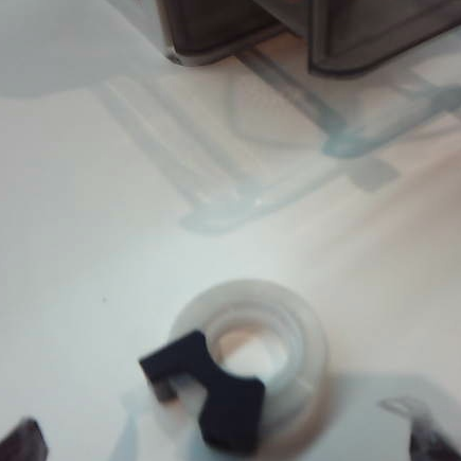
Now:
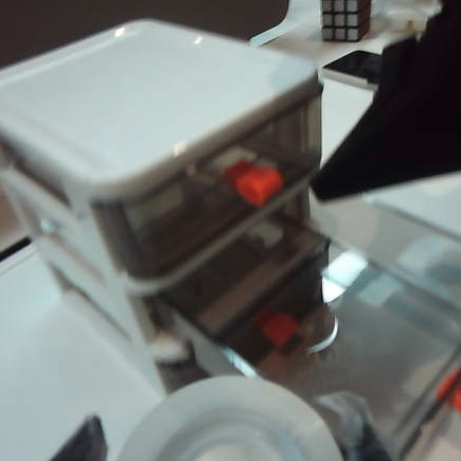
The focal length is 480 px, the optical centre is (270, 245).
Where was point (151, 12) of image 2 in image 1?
out of view
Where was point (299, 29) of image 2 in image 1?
out of view
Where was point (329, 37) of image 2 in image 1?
out of view
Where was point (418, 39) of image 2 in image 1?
out of view
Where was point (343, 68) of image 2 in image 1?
out of view
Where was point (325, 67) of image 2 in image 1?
out of view
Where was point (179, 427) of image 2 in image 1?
moved
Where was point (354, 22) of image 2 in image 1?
out of view
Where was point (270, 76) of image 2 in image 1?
out of view
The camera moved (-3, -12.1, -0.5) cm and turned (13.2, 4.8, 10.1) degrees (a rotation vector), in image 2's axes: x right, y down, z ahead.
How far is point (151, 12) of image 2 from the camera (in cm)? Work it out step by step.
Same point in image 1: out of view, so can't triangulate
Estimated depth ~ 55.6 cm
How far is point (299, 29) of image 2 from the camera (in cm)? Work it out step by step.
Same point in image 1: out of view, so can't triangulate
Estimated depth ~ 78.4 cm
